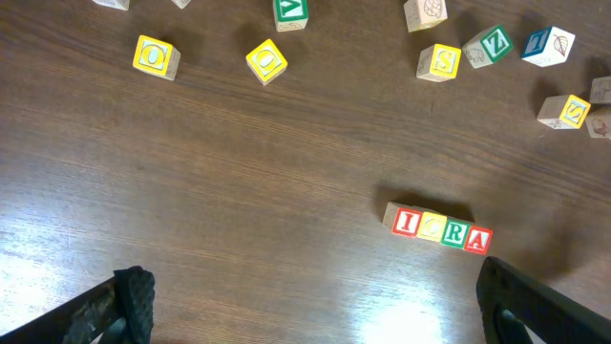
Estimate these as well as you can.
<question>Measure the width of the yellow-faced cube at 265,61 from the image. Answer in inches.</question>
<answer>1.3</answer>
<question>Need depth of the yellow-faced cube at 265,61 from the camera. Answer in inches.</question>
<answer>11.9</answer>
